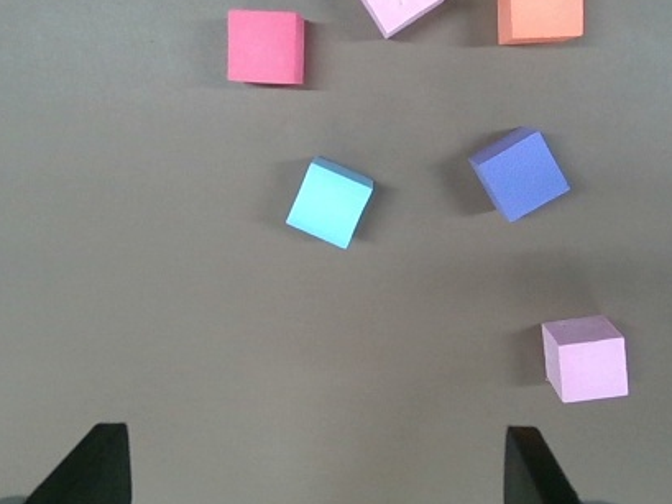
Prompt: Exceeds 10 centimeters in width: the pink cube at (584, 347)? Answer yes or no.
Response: No

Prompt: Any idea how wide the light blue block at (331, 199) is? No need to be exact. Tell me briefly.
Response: 6 centimeters, roughly.

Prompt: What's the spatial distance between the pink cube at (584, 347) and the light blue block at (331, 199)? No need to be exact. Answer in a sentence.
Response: They're about 27 centimeters apart.

